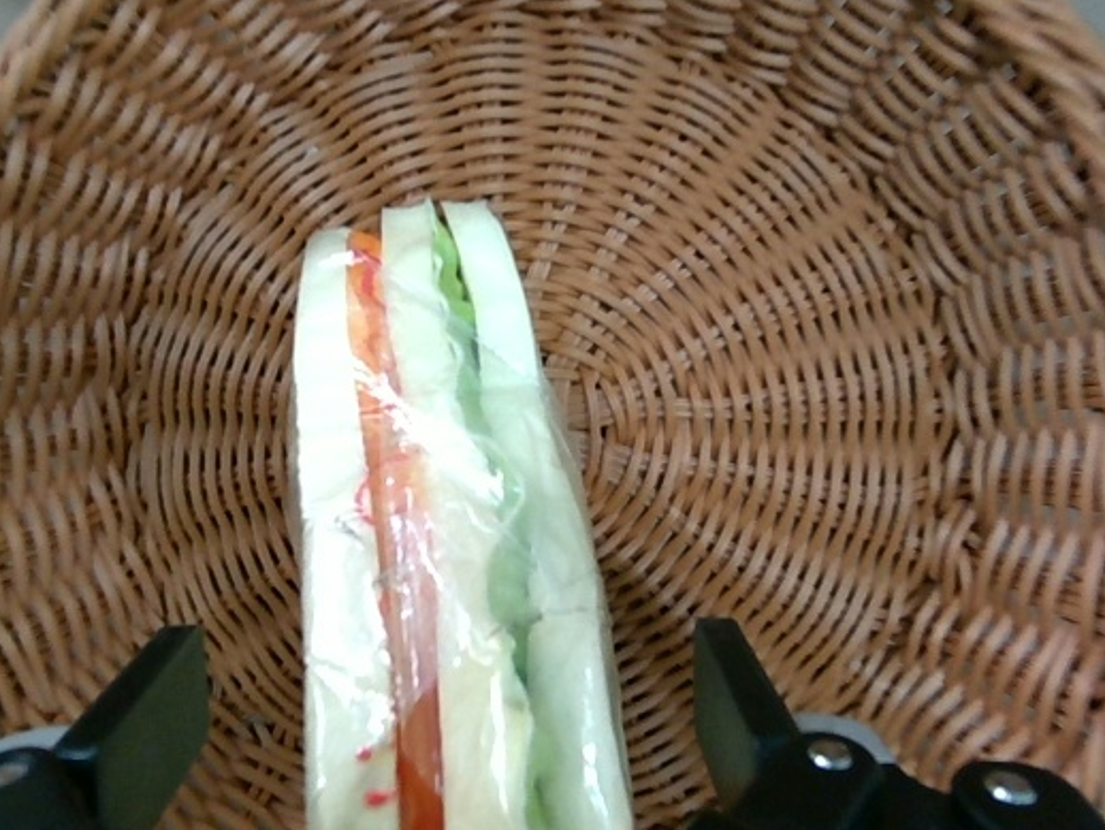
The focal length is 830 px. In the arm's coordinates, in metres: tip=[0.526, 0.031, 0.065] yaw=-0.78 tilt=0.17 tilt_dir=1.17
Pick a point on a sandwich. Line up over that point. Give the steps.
Sandwich: pixel (451, 543)
Spot straight below the gripper: (444, 595)
Offset right in the picture ≈ 0.005 m
Offset up in the picture ≈ 0.018 m
Picture right, in the arm's axes = (cos(yaw), sin(yaw)) = (cos(-0.78), sin(-0.78)) = (0.711, -0.703)
Picture up, in the arm's axes = (-sin(yaw), cos(yaw)) = (0.703, 0.711)
Move = offset right × picture right + offset up × picture up = 0.005 × (0.711, -0.703) + 0.018 × (0.703, 0.711) = (0.016, 0.009) m
Target = tip + move = (0.526, 0.031) + (0.016, 0.009) = (0.542, 0.040) m
Length of the move = √(0.016² + 0.009²) = 0.018 m
Lined up already (within 0.02 m)? 0.018 < 0.02, so yes
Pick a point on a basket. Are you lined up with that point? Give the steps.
Basket: pixel (843, 193)
Spot straight below the gripper: (444, 595)
Offset right in the picture ≈ 0.098 m
Offset up in the picture ≈ 0.087 m
Picture right, in the arm's axes = (cos(yaw), sin(yaw)) = (cos(-0.78), sin(-0.78)) = (0.711, -0.703)
Picture up, in the arm's axes = (-sin(yaw), cos(yaw)) = (0.703, 0.711)
Move = offset right × picture right + offset up × picture up = 0.098 × (0.711, -0.703) + 0.087 × (0.703, 0.711) = (0.131, -0.007) m
Target = tip + move = (0.526, 0.031) + (0.131, -0.007) = (0.657, 0.024) m
Length of the move = √(0.131² + (-0.007)²) = 0.131 m
Lined up (within 0.02 m)? 0.131 ≥ 0.02, so no
